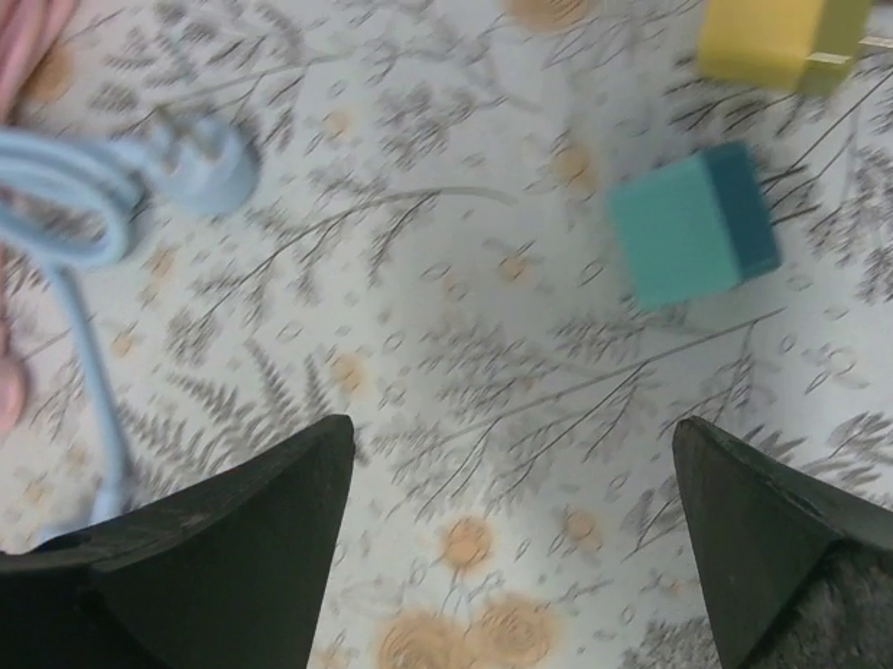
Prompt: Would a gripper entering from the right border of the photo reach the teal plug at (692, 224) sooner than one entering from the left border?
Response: yes

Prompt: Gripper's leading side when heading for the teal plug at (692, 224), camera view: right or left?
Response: right

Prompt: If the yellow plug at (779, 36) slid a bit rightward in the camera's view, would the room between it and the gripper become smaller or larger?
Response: larger

